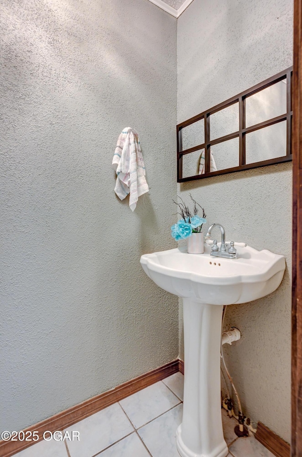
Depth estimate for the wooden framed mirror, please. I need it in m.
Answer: 1.102
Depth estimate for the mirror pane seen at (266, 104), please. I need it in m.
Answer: 1.014
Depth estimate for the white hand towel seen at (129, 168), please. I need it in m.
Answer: 1.225
